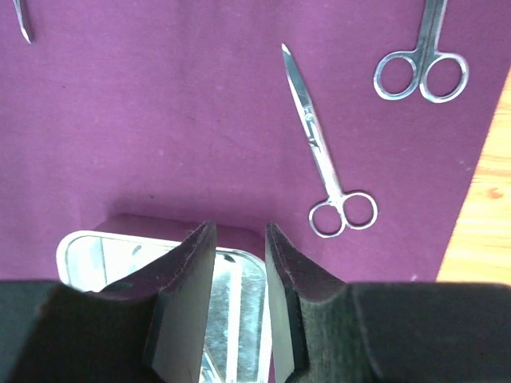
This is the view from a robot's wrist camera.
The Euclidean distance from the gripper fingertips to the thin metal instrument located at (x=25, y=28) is 8in.
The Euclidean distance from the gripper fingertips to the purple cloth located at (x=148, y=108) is 5in.
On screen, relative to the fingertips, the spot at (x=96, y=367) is lower.
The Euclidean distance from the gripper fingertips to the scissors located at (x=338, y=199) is 4in.
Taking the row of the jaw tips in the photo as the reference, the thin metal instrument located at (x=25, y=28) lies above it.
